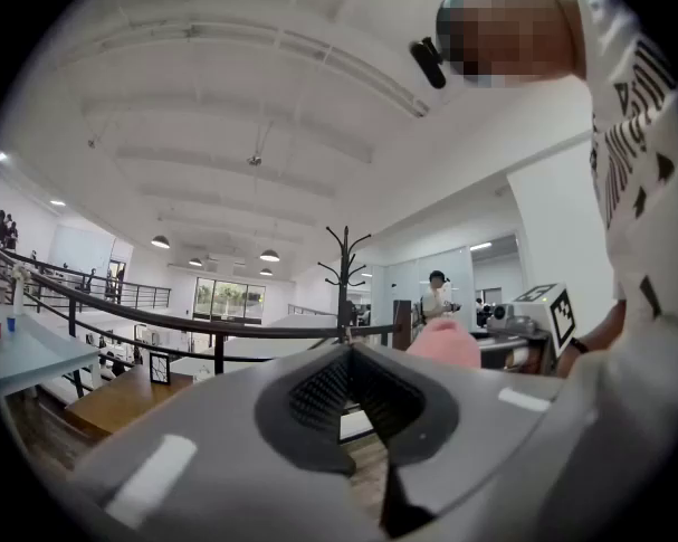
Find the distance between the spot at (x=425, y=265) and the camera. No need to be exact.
3.7m

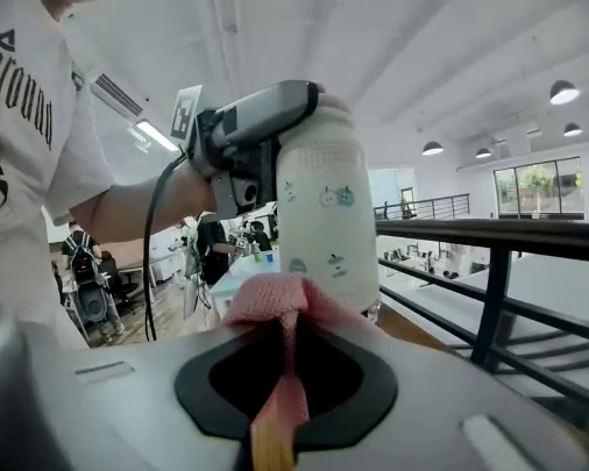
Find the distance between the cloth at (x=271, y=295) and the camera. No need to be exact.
0.1m

